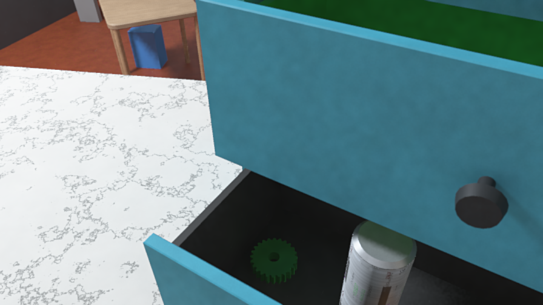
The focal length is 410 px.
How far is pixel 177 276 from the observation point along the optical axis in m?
0.329

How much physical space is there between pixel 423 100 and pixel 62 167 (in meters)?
0.584

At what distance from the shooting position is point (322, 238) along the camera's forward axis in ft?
1.668

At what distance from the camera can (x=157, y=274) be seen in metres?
0.352

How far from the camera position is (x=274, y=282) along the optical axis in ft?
1.503

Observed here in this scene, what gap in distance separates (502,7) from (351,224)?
0.302 meters

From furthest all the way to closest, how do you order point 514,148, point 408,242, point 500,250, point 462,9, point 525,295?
point 525,295, point 462,9, point 408,242, point 500,250, point 514,148

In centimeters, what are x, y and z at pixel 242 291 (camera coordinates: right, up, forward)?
(-2.1, -10.1, 29.3)

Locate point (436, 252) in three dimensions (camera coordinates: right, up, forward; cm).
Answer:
(17.9, -10.9, 44.4)

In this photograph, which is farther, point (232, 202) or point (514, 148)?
point (232, 202)

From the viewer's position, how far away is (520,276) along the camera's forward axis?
27.2cm

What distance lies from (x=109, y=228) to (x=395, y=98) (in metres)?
0.441

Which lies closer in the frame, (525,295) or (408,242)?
(408,242)

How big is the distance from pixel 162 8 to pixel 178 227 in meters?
1.681

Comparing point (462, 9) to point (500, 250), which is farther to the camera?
point (462, 9)

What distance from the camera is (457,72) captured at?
0.716ft

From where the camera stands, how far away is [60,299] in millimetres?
468

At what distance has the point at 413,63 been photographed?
22.8cm

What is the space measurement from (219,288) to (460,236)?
17.4 cm

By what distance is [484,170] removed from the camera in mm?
242

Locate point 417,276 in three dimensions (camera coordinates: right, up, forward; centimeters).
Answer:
(16.8, -14.2, 46.7)

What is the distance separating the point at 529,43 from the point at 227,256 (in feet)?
1.208

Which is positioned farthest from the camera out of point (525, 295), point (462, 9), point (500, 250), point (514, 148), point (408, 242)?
point (525, 295)
